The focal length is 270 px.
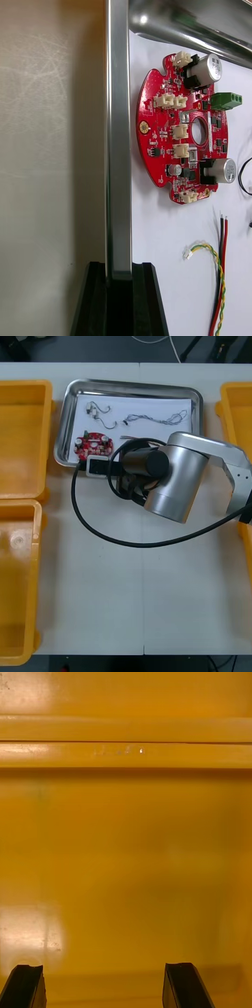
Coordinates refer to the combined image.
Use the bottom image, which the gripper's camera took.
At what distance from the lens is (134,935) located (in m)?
0.29

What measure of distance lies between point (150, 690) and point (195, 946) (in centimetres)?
26.5

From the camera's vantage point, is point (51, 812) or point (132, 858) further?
point (132, 858)

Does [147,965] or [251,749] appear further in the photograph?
[147,965]

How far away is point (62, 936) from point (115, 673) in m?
0.25

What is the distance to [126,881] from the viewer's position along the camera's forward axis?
271 millimetres

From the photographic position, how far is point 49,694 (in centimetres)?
21.4

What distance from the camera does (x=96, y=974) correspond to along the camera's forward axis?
0.987ft

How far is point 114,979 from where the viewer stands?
0.31m

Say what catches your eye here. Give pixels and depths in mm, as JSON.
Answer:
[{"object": "yellow bin", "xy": [114, 860], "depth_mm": 262}]

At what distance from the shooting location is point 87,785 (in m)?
0.24

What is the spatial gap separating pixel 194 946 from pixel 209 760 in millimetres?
214

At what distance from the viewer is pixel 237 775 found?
0.25 metres

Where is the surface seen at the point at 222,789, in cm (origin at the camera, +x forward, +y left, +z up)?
(25.6, -9.0, 4.7)

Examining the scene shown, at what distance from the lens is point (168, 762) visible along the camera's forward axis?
180 mm

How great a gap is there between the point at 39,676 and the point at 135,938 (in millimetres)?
264

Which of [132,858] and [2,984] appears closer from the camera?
[132,858]

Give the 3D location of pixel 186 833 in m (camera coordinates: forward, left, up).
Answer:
(0.264, -0.058, 0.006)
